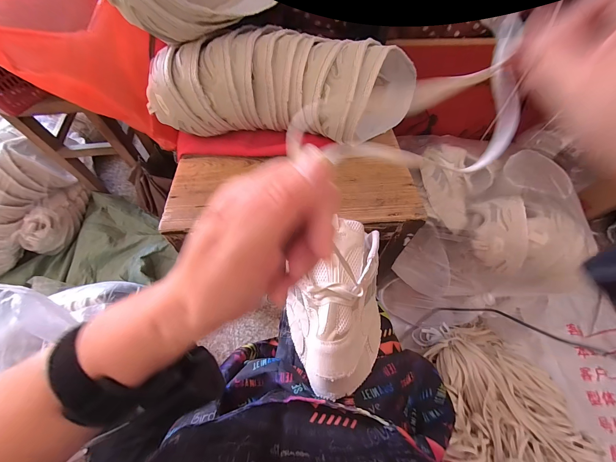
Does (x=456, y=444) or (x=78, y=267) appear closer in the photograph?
(x=456, y=444)

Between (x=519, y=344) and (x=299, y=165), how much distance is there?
95.1cm

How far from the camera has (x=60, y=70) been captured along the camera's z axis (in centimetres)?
41.7

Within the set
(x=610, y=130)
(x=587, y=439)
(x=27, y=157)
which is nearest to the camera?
(x=610, y=130)

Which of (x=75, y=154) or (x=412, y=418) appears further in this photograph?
(x=75, y=154)

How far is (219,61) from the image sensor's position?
0.387 m

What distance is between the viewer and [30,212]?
2.550ft

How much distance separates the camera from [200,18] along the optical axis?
348 mm

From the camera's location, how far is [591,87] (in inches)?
5.50

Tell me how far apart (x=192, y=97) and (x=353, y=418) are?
47.2 centimetres

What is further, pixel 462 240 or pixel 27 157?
pixel 27 157

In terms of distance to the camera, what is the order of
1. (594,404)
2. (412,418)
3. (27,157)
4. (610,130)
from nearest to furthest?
(610,130), (412,418), (594,404), (27,157)

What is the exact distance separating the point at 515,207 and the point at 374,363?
422 mm

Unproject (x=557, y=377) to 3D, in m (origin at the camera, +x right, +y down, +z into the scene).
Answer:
(0.690, 0.406, 0.734)

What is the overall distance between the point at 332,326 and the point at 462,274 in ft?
1.408

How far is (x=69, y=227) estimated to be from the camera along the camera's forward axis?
33.36 inches

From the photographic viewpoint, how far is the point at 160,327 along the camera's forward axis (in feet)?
0.484

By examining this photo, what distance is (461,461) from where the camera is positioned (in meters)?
0.526

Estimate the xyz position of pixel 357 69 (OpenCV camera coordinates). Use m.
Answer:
(0.072, -0.236, 0.386)

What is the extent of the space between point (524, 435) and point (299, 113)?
753 millimetres

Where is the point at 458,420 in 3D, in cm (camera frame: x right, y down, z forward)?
(30.8, 38.7, 54.1)

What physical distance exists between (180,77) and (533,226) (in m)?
0.657

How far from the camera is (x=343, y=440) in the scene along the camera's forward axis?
24.2cm
